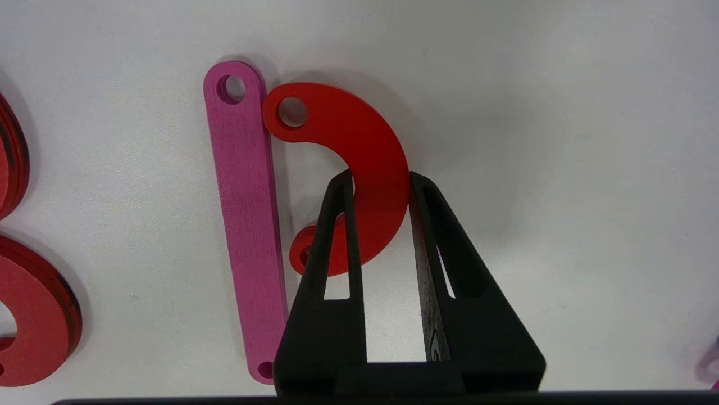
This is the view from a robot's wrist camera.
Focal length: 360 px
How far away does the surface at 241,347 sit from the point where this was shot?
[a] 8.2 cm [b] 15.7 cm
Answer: b
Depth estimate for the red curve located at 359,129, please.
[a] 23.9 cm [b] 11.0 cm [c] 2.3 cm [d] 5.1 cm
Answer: b
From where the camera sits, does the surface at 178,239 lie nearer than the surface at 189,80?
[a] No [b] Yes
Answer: a
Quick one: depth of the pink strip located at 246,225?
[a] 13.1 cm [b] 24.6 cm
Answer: a
